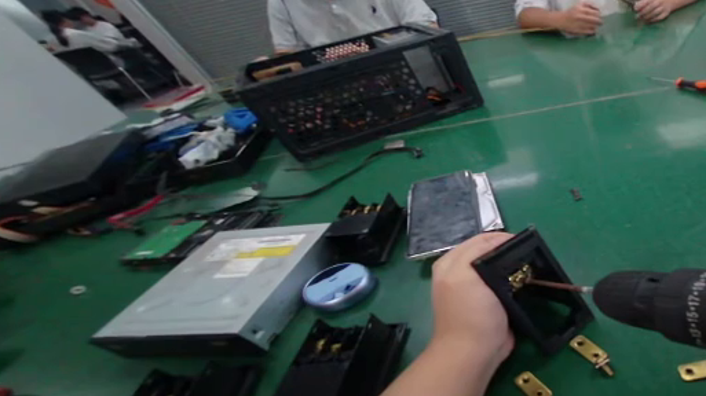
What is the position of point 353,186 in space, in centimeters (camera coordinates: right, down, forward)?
(0.2, -2.2, 69.9)

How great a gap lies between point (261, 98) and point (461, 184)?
0.409 metres

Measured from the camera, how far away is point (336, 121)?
0.819 m

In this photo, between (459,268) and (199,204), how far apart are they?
626 millimetres

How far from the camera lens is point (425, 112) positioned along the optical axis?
0.817 metres

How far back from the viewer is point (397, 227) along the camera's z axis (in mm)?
512

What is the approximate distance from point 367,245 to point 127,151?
810 mm

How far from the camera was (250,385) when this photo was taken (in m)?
0.404

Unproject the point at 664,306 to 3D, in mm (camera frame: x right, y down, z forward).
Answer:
(124, 63, 149)

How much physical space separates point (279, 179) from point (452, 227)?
45.4cm

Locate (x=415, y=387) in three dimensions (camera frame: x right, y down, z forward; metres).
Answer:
(0.033, 0.142, 0.251)

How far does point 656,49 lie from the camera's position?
1.233 m

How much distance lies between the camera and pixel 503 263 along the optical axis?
281mm

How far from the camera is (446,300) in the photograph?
0.277 metres

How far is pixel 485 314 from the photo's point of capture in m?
0.263

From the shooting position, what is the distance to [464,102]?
2.633 feet
